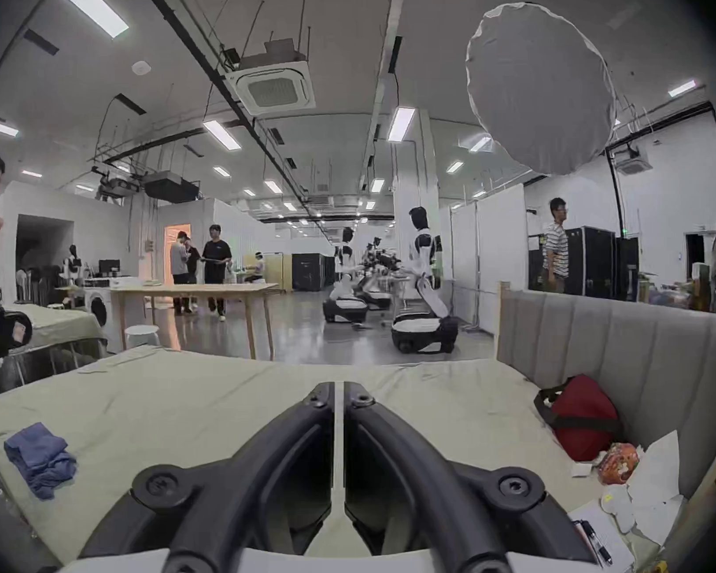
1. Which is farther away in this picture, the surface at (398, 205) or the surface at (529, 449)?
the surface at (398, 205)
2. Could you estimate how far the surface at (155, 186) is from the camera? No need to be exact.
about 487 centimetres
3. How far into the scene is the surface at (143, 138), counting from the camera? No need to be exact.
about 468 centimetres
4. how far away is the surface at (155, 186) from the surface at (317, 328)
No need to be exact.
about 597 centimetres
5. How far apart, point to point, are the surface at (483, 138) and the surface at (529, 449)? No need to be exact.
about 865 centimetres
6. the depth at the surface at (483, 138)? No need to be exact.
about 645 centimetres
